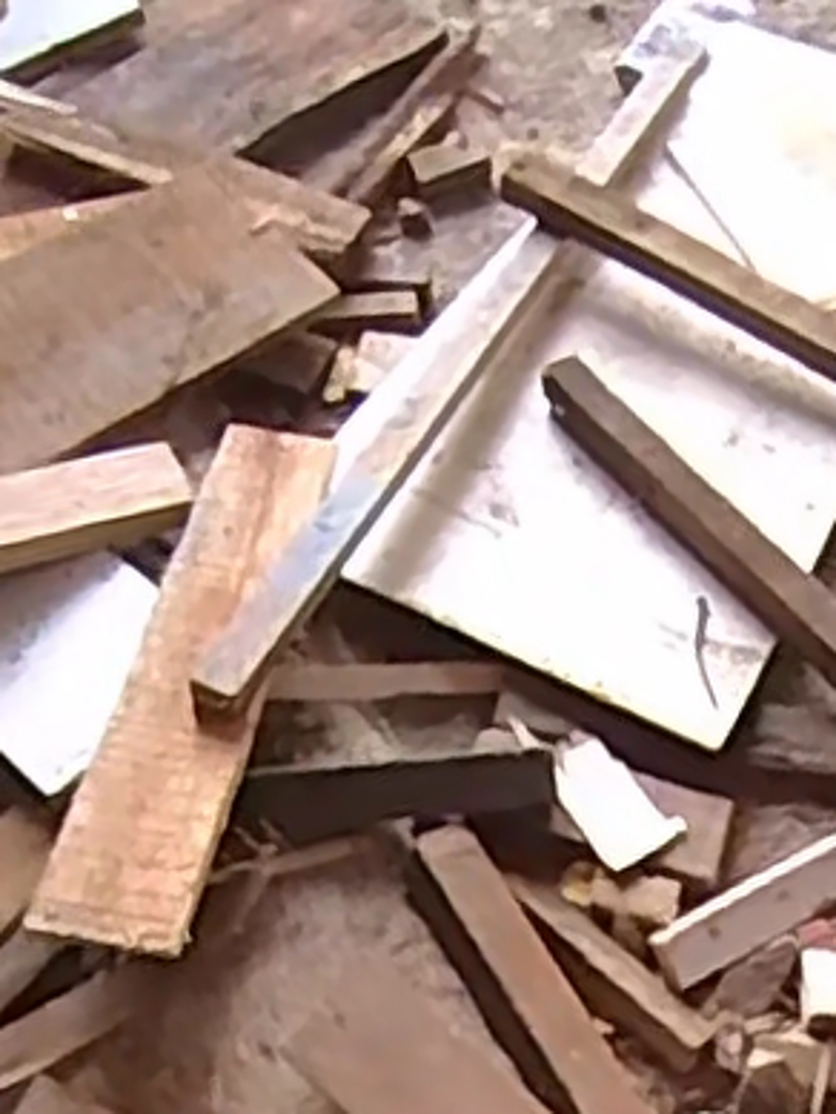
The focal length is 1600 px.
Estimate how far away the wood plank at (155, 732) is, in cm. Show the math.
Edges: (276, 431), (101, 947)
Actual size ≈ 25.6 cm
Size in the image = sqrt((276 - 101)^2 + (947 - 431)^2) = 545 px
Distance = focal length * actual size / size in the image = 1600 * 25.6 / 545 = 75.2 cm
